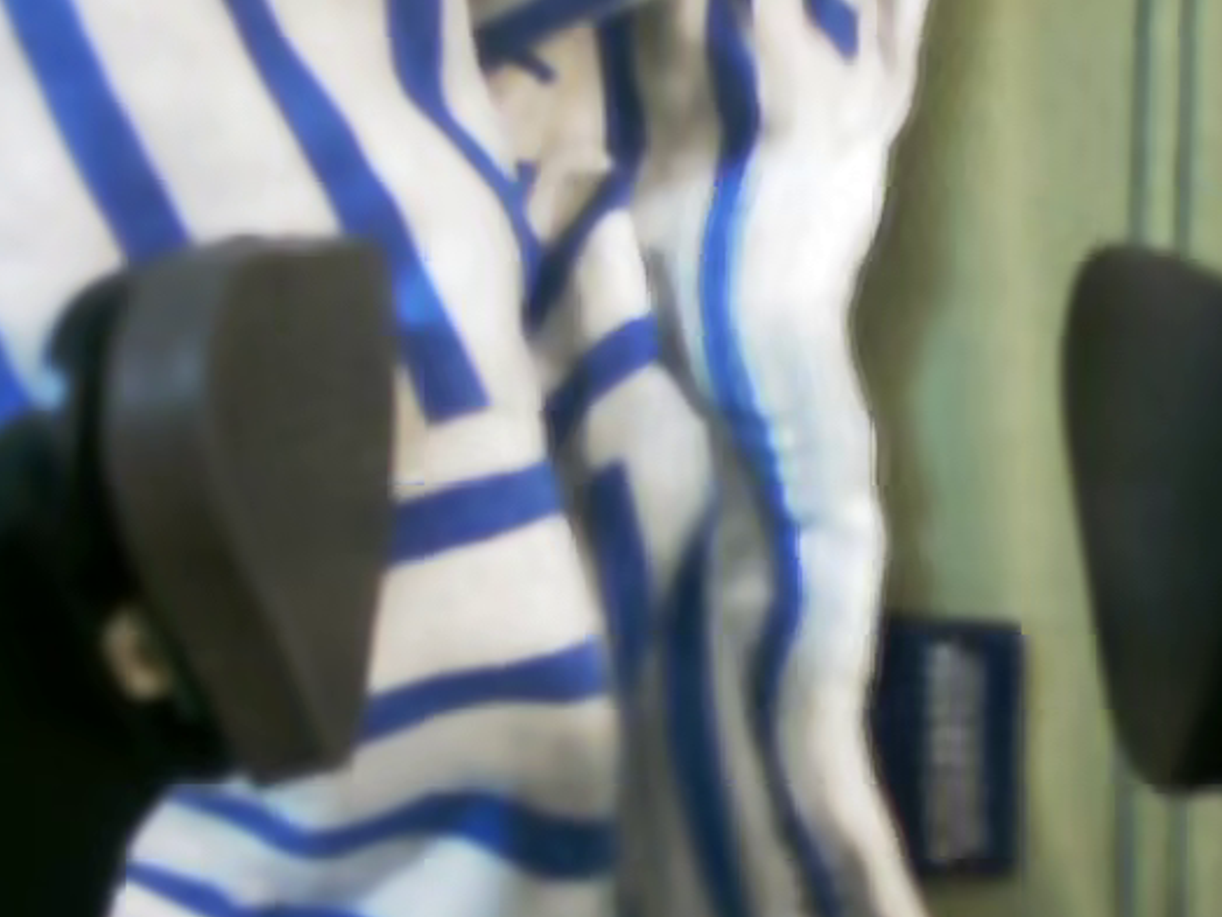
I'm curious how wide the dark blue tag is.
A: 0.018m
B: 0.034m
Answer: A
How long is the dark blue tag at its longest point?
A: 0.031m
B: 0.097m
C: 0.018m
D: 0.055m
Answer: A
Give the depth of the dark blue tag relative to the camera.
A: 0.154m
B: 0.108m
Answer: A
